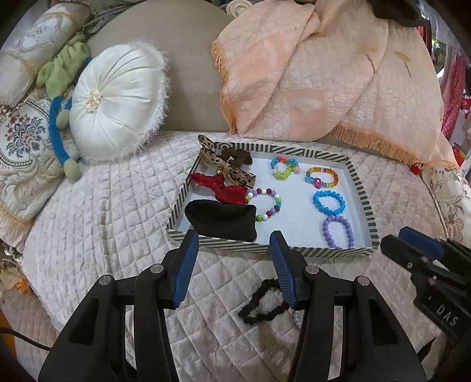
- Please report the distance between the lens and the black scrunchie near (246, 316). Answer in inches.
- Estimated at 7.4 inches.
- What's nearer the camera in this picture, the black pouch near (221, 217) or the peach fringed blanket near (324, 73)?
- Should be the black pouch.
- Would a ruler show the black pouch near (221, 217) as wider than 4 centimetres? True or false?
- true
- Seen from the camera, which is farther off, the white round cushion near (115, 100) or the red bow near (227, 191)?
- The white round cushion, I'd say.
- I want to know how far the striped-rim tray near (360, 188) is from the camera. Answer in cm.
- 29.2 centimetres or so.
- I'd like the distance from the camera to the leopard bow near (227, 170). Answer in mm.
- About 338 millimetres.
